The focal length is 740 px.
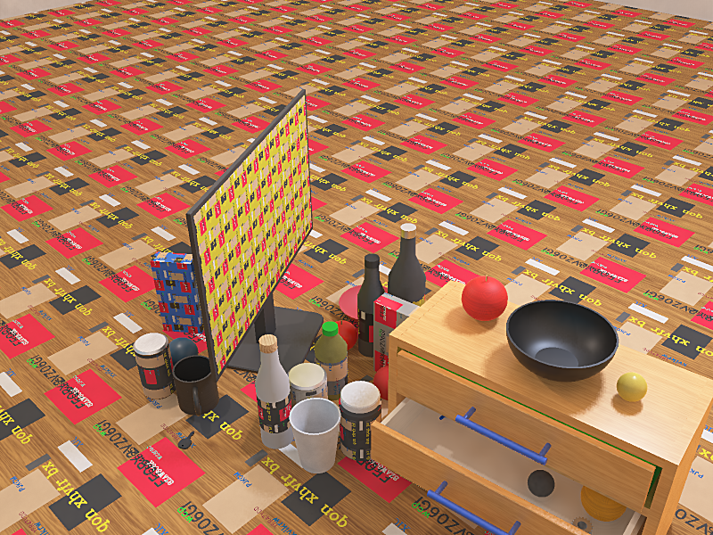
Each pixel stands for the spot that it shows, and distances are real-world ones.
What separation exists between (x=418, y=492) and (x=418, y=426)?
0.12m

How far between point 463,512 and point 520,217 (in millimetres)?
1158

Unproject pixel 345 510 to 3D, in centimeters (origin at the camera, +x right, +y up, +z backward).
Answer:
(-1.9, -40.6, -123.3)

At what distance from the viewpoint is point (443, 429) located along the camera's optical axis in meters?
1.23

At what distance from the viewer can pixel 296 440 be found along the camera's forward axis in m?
1.27

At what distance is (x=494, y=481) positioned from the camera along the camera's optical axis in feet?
3.73

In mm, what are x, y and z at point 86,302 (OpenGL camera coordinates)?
(-636, -83, -1736)

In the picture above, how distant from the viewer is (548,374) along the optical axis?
100.3cm

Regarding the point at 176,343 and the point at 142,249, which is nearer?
the point at 176,343

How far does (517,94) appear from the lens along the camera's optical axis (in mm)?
2839

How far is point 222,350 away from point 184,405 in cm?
17.4

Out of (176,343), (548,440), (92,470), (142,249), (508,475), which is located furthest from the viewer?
(142,249)

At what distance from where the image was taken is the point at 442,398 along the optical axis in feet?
3.65

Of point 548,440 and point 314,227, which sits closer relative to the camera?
point 548,440

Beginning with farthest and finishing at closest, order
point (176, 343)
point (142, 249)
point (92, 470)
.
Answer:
point (142, 249) → point (176, 343) → point (92, 470)

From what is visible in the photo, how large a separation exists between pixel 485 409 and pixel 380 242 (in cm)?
92.5

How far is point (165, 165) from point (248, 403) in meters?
1.15

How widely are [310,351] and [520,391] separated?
2.093 feet

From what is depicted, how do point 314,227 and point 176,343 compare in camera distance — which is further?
point 314,227

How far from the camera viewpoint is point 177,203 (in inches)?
84.12

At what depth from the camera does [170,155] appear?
7.915 ft

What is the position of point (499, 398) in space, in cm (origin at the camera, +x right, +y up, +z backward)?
(20.3, -18.5, -104.5)

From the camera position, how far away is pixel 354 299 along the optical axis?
1.71 m
